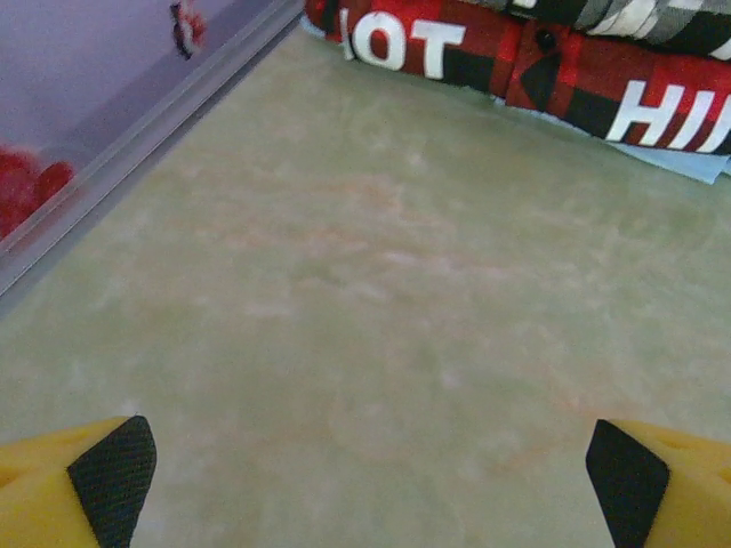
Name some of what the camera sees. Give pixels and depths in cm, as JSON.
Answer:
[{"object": "plaid shirt", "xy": [491, 57], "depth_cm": 24.9}, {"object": "checked shirt", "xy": [640, 17], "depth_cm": 21.7}]

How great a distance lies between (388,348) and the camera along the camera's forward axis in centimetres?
20.1

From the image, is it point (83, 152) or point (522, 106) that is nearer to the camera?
point (522, 106)

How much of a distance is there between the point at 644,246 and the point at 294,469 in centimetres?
21.4

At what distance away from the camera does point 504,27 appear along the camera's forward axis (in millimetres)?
245

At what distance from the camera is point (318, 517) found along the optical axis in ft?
0.53

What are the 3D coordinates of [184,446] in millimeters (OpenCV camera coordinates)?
(-70, 67, 172)

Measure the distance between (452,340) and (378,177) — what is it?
0.347ft

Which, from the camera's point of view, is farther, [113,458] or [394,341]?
[394,341]

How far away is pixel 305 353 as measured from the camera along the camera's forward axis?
0.645ft

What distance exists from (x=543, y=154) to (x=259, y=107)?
0.593 feet

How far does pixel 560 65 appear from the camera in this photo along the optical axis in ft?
0.79

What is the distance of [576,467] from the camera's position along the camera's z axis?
178 mm

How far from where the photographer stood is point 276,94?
293 mm

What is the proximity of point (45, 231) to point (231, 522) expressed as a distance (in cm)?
18.3

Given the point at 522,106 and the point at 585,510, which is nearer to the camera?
the point at 585,510

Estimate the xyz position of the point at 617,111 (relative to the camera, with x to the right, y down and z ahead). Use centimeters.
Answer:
(13.6, -8.8, 24.1)

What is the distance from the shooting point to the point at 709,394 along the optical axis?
7.81 inches
